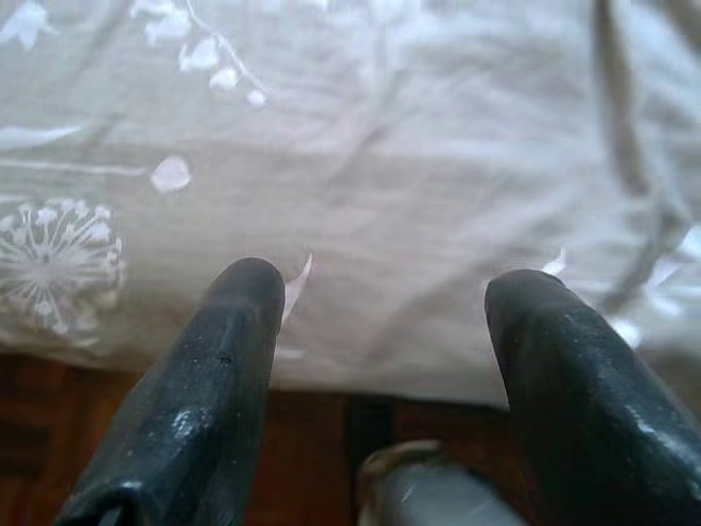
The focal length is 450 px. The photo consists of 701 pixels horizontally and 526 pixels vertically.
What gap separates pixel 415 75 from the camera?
10.10 inches

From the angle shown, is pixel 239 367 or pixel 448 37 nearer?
pixel 239 367

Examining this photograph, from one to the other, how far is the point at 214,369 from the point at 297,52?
0.798 ft

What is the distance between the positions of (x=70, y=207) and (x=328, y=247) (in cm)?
14.7

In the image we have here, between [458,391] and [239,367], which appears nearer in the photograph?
[239,367]

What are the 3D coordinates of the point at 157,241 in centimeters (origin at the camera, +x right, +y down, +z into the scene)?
(-10.9, -1.1, 24.6)

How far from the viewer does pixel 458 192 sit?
24.5cm

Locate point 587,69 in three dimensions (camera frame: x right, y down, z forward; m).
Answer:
(0.137, -0.111, 0.255)

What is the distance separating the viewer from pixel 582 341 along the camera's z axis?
0.066 m

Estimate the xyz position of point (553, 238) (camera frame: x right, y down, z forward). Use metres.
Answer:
(0.109, -0.012, 0.239)

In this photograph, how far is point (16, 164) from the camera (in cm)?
25.1

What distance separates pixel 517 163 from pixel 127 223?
22.1 cm

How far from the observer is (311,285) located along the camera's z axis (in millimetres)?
243

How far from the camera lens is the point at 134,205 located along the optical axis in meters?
0.248

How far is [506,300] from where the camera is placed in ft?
0.305

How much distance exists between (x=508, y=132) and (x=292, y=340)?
0.170 m

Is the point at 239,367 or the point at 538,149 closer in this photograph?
the point at 239,367

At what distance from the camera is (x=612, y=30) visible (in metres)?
0.257

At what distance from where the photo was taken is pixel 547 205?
242mm

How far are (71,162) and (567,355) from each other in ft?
0.904
